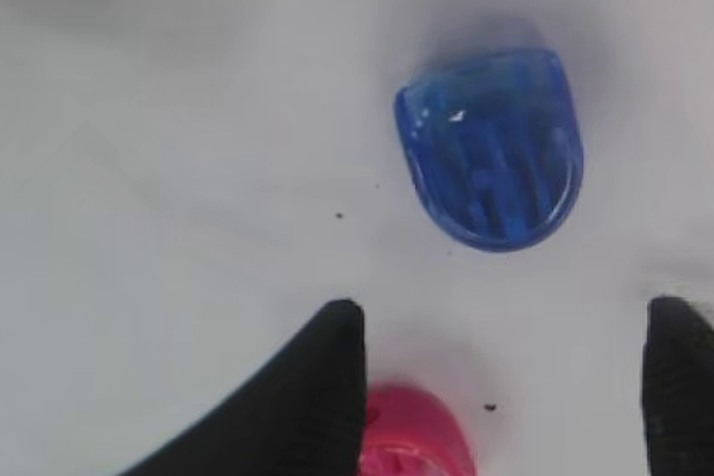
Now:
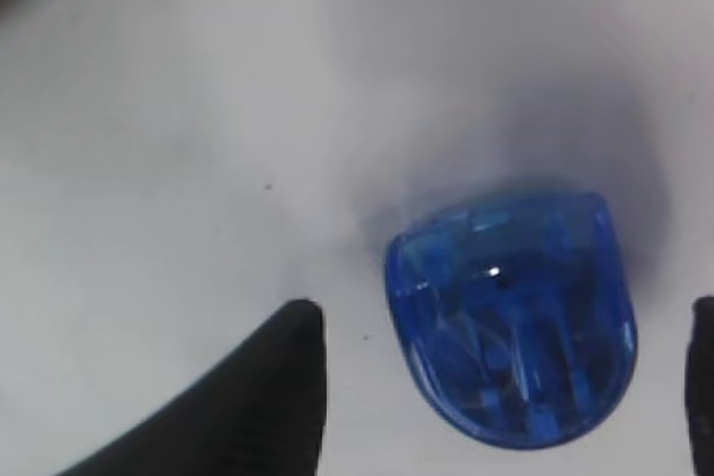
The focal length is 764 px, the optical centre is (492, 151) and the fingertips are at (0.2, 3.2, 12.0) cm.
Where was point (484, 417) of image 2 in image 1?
[472, 224]
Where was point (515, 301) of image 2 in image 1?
[493, 131]
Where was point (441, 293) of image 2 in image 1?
[437, 128]
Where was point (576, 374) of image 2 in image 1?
[539, 186]
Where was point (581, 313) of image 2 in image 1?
[542, 137]
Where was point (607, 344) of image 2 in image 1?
[562, 161]
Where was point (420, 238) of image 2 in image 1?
[420, 87]
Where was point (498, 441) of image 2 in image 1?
[482, 242]
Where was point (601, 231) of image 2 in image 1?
[555, 72]
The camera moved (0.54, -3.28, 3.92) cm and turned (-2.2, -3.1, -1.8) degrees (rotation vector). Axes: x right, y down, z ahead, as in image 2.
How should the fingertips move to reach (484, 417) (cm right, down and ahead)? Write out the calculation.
In image 1: (472, 224)
Lens distortion: small
Corrected for the turn = (472, 224) rotated by (2.2, 3.1, 1.8) degrees = (512, 194)
Shift in y = 194 − 417 = -223 px
Pixels from centre = 194 − 151 = 43 px
Depth = (focal length × move down − pixels from centre × move ahead) / shift = (764 × (-3.28) − 43 × 3.92) / (-223) = (-2505.92 − 168.56) / (-223) = -2674.48 / (-223) = 12.0 cm
Right of the camera = (x − centre x) × depth / focal length = (484 − 492) × 12.0 / 764 = -0.1 cm
Down from the camera = (y − centre y) × depth / focal length = (417 − 151) × 12.0 / 764 = 4.2 cm
From the fingertips = (right, down, depth) − fingertips = (-0.1, 4.2, 12.0) − (0.2, 3.2, 12.0) = (-0.3, 1.0, 0.0) cm
Would closing now pinch that exact spot? yes
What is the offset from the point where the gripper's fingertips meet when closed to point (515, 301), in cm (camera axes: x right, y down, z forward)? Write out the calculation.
In image 1: (493, 131)
Lens distortion: small
Corrected for the turn = (493, 131) rotated by (2.2, 3.1, 1.8) degrees = (536, 102)
Shift in y = 102 − 301 = -199 px
Pixels from centre = 102 − 151 = -49 px
Depth = (focal length × move down − pixels from centre × move ahead) / shift = (764 × (-3.28) − (-49) × 3.92) / (-199) = (-2505.92 − (-192.08)) / (-199) = -2313.84 / (-199) = 11.6 cm
Right of the camera = (x − centre x) × depth / focal length = (515 − 492) × 11.6 / 764 = 0.3 cm
Down from the camera = (y − centre y) × depth / focal length = (301 − 151) × 11.6 / 764 = 2.3 cm
From the fingertips = (right, down, depth) − fingertips = (0.3, 2.3, 11.6) − (0.2, 3.2, 12.0) = (0.1, -0.9, -0.4) cm
Would closing now pinch that exact spot? yes
